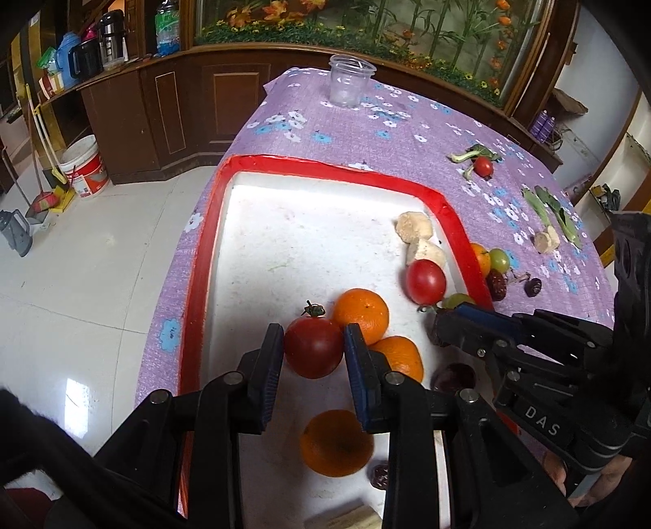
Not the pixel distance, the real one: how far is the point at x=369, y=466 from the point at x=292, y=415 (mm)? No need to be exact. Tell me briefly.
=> Around 57 millimetres.
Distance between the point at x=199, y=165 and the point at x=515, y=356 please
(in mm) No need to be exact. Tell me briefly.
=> I'd say 1625 millimetres.
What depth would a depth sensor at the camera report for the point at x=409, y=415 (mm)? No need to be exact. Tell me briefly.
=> 59 millimetres from the camera.
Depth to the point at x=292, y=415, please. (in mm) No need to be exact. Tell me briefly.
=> 121 millimetres or so.
